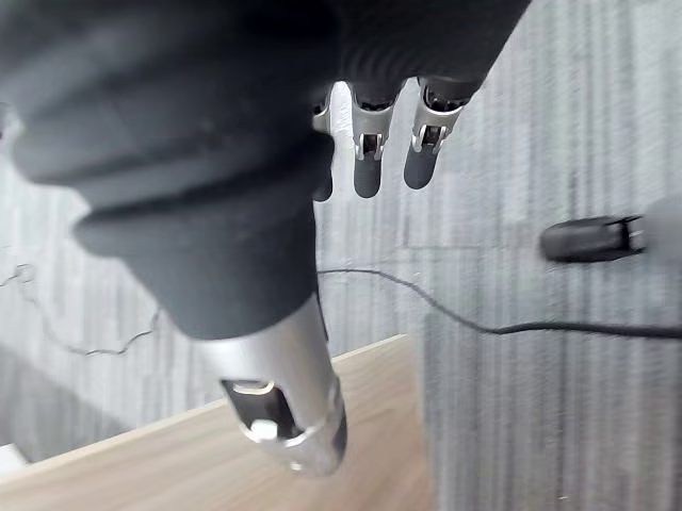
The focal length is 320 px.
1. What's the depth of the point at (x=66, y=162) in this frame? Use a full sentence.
The point at (x=66, y=162) lies at roughly 4.6 centimetres from the camera.
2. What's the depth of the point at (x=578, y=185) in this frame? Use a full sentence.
The point at (x=578, y=185) lies at roughly 52.6 centimetres from the camera.
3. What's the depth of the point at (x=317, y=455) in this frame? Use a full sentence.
The point at (x=317, y=455) lies at roughly 7.8 centimetres from the camera.
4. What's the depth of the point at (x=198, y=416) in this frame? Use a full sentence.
The point at (x=198, y=416) lies at roughly 27.3 centimetres from the camera.
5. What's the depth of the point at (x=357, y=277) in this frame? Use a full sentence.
The point at (x=357, y=277) lies at roughly 74.0 centimetres from the camera.
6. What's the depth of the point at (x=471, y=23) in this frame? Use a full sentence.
The point at (x=471, y=23) lies at roughly 6.6 centimetres from the camera.
